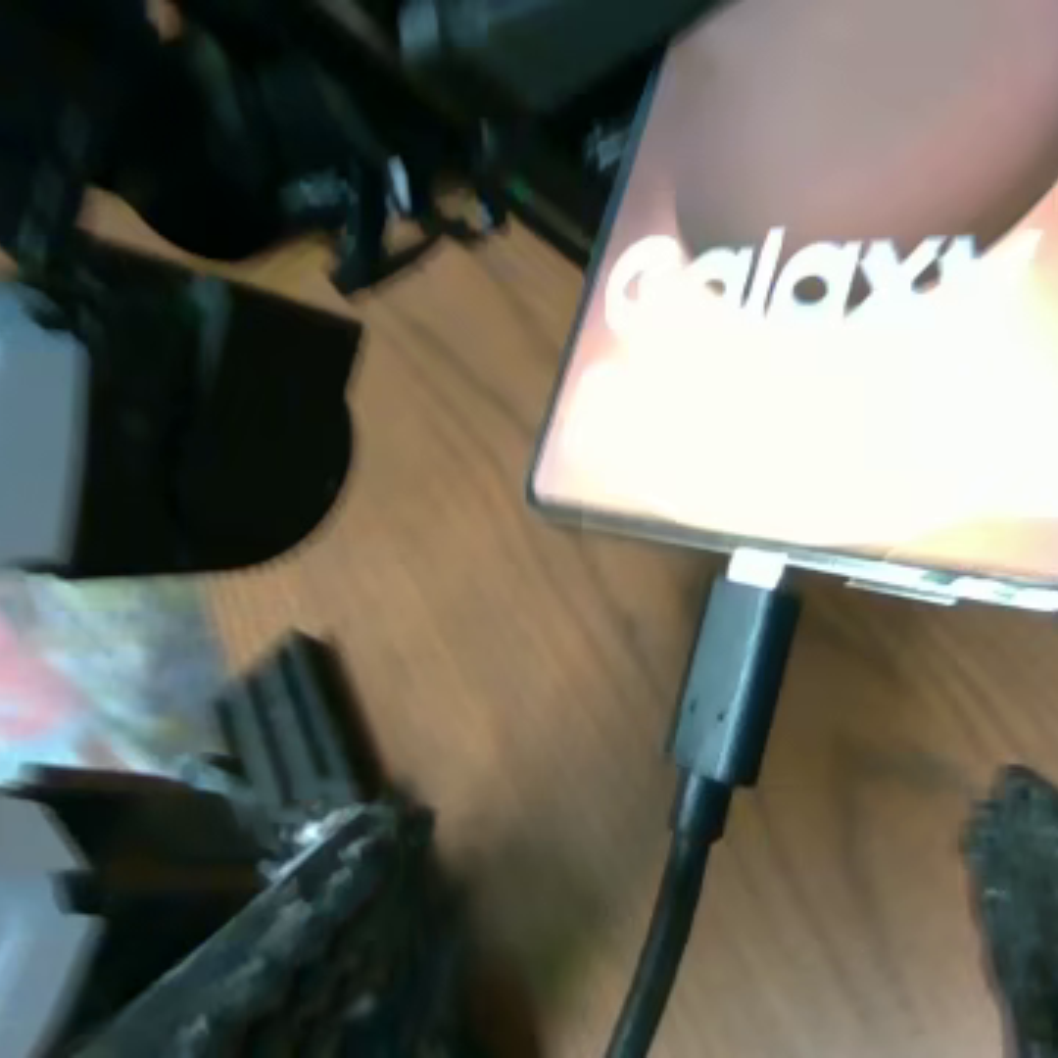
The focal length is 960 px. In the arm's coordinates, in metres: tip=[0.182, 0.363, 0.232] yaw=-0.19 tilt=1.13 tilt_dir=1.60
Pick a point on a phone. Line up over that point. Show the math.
Phone: pixel (862, 395)
Spot straight below the gripper: (703, 900)
Offset right in the picture ≈ 0.029 m
Offset up in the picture ≈ 0.043 m
Picture right, in the arm's axes = (cos(yaw), sin(yaw)) = (cos(-0.19), sin(-0.19)) = (0.982, -0.189)
Picture up, in the arm's axes = (-sin(yaw), cos(yaw)) = (0.189, 0.982)
Move = offset right × picture right + offset up × picture up = 0.029 × (0.982, -0.189) + 0.043 × (0.189, 0.982) = (0.037, 0.037) m
New position = tip + move = (0.182, 0.363) + (0.037, 0.037) = (0.219, 0.400) m
Distance to move = √(0.037² + 0.037²) = 0.052 m
Lined up to begin with (within 0.02 m)? 0.052 ≥ 0.02, so no
